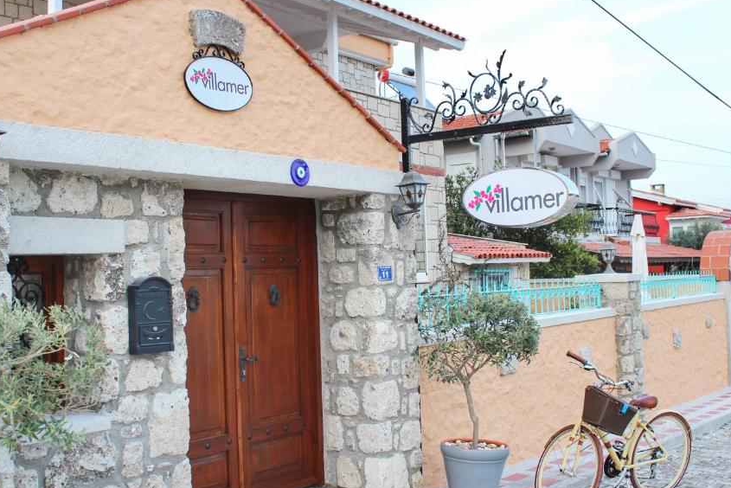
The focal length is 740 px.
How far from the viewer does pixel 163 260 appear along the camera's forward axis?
4.85 meters

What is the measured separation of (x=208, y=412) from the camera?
5.60 meters

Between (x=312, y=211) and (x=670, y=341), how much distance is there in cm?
764

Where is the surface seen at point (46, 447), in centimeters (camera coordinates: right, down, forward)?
(-177, 113, 414)

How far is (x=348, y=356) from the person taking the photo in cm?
624

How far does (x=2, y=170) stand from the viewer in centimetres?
388

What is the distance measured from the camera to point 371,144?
6224mm

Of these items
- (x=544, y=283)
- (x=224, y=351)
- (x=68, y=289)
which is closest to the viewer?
(x=68, y=289)

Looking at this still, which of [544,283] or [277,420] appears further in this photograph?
[544,283]

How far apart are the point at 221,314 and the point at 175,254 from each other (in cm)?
98

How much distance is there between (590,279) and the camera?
1034cm

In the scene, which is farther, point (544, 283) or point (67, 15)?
point (544, 283)

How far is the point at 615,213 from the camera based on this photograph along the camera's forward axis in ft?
86.1

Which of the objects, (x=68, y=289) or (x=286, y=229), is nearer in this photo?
(x=68, y=289)

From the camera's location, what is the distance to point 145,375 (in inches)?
183

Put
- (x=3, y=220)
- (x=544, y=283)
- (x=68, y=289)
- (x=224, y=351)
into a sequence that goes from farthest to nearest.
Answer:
1. (x=544, y=283)
2. (x=224, y=351)
3. (x=68, y=289)
4. (x=3, y=220)

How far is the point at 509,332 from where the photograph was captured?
20.1 ft

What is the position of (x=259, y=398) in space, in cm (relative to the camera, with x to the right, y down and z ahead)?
(-85, 125, 601)

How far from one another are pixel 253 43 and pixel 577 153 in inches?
792

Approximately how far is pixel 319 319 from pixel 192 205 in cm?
156

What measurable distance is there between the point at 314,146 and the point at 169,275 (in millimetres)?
1559

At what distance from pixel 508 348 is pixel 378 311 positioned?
3.69ft

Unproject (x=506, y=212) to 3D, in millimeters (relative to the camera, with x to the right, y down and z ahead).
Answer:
(1279, -287, 6743)
